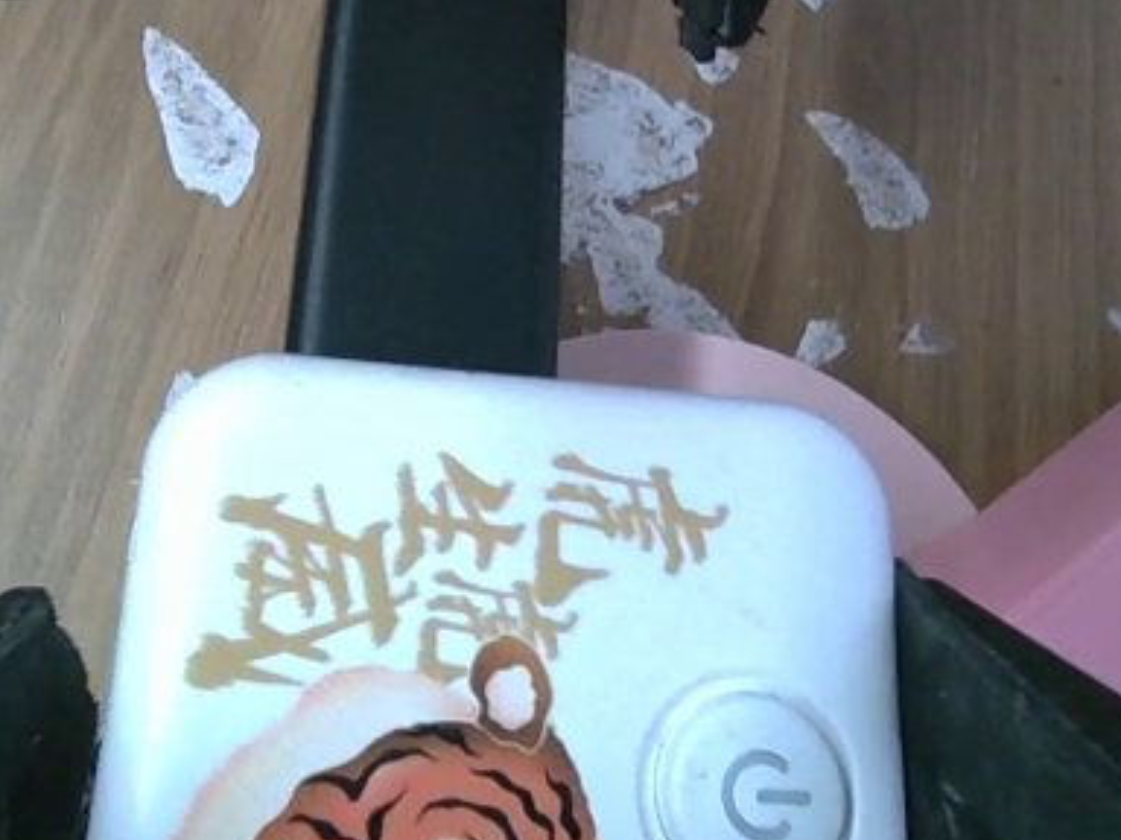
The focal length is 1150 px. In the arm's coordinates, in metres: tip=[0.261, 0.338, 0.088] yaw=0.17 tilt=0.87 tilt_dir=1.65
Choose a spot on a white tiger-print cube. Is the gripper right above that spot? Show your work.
White tiger-print cube: pixel (497, 724)
Going straight down, the gripper lands at: (474, 650)
Gap right in the picture ~ -0.001 m
Gap up in the picture ~ -0.006 m
Picture right, in the arm's axes = (cos(yaw), sin(yaw)) = (cos(0.17), sin(0.17)) = (0.986, 0.169)
Picture up, in the arm's axes = (-sin(yaw), cos(yaw)) = (-0.169, 0.986)
Move = gap right * picture right + gap up * picture up = -0.001 * (0.986, 0.169) + (-0.006) * (-0.169, 0.986) = (0.000, -0.006) m
Goal = tip + move = (0.261, 0.338) + (0.000, -0.006) = (0.261, 0.332) m
Length of the move = sqrt(0.000**2 + (-0.006)**2) = 0.006 m
Lined up (within 0.02 m)? 0.006 < 0.02, so yes
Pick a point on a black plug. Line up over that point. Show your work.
Black plug: pixel (433, 153)
Going straight down, the gripper lands at: (474, 650)
Gap right in the picture ~ -0.005 m
Gap up in the picture ~ 0.044 m
Picture right, in the arm's axes = (cos(yaw), sin(yaw)) = (cos(0.17), sin(0.17)) = (0.986, 0.169)
Picture up, in the arm's axes = (-sin(yaw), cos(yaw)) = (-0.169, 0.986)
Move = gap right * picture right + gap up * picture up = -0.005 * (0.986, 0.169) + 0.044 * (-0.169, 0.986) = (-0.012, 0.043) m
Goal = tip + move = (0.261, 0.338) + (-0.012, 0.043) = (0.249, 0.381) m
Length of the move = sqrt((-0.012)**2 + 0.043**2) = 0.045 m
Lined up to begin with (within 0.02 m)? 0.045 >= 0.02, so no
